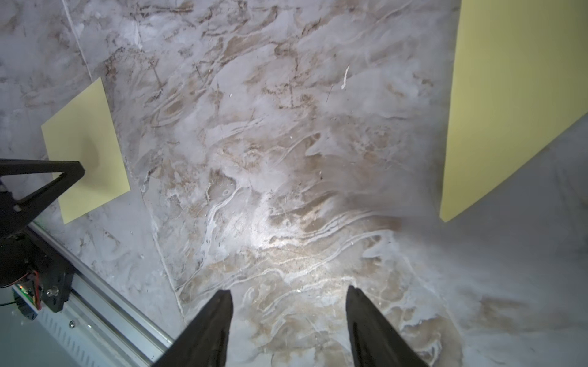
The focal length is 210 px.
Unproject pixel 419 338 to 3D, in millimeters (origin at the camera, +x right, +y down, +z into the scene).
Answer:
(101, 114, 161)

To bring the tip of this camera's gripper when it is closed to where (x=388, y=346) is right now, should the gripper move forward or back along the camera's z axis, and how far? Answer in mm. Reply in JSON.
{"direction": "back", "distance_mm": 33}

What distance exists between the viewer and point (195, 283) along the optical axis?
227mm

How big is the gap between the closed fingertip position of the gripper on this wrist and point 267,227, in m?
0.106

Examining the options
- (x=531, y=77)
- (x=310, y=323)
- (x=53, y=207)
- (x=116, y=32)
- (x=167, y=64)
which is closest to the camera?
(x=531, y=77)

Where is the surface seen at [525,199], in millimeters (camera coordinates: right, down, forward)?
(161, 11, 140)

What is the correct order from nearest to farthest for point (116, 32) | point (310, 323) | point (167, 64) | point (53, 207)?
point (310, 323) < point (167, 64) < point (116, 32) < point (53, 207)

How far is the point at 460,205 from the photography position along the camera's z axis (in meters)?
0.142

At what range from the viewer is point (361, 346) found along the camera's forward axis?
0.077 metres

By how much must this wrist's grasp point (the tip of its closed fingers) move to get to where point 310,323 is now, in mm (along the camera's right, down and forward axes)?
(18, 70, 93)

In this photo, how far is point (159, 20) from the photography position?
0.762ft

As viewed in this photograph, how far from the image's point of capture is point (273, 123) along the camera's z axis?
193 mm

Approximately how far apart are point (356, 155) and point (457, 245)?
0.096 m

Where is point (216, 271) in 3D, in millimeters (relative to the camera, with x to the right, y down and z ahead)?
(-78, 89, 218)

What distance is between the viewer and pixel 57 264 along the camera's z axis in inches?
11.35

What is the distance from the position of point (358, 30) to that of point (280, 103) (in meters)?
0.084

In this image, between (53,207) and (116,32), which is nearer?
(116,32)

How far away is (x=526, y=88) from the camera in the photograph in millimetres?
135

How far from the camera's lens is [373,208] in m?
0.169

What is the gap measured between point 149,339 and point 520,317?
1.181 ft

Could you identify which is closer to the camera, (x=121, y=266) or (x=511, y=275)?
(x=511, y=275)

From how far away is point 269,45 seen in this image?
193 mm

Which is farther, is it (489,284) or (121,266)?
(121,266)

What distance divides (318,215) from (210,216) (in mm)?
116

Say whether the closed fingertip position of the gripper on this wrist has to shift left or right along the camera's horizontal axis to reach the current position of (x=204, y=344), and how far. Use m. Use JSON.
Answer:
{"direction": "left", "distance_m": 0.028}

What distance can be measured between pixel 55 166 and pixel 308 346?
31.9 centimetres

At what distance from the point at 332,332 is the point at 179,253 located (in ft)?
0.579
